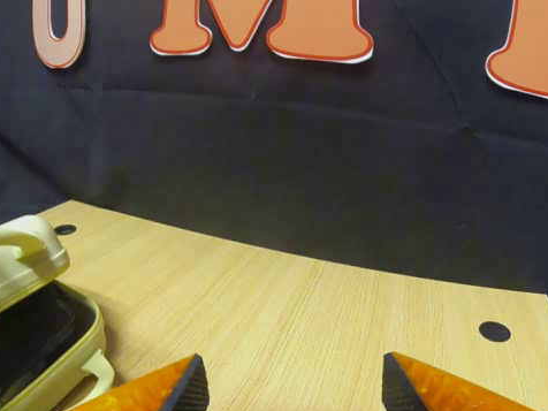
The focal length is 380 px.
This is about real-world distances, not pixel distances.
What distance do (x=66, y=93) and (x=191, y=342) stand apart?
64.6 cm

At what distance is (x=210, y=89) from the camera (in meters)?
0.573

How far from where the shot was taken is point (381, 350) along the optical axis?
0.446 meters

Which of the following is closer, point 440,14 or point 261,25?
point 440,14

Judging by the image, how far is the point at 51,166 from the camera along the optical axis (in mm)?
824

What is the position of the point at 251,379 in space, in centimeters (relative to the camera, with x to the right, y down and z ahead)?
(-2.9, 23.5, 39.7)

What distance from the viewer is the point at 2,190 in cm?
84.5

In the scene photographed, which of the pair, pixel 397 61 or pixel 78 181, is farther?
pixel 78 181

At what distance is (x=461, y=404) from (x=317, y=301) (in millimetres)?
465

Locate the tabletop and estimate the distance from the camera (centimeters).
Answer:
(298, 378), 40.2 centimeters

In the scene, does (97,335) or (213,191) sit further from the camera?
(213,191)

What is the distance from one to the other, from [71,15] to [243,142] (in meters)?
0.506

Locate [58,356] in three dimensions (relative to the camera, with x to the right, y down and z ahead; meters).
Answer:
(-0.232, 0.181, 0.314)

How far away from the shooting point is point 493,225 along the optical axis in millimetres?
507

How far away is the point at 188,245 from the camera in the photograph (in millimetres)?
690

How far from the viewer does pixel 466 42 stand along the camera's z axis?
402 millimetres

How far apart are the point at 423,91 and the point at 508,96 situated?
12.4cm

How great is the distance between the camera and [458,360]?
41.4 centimetres
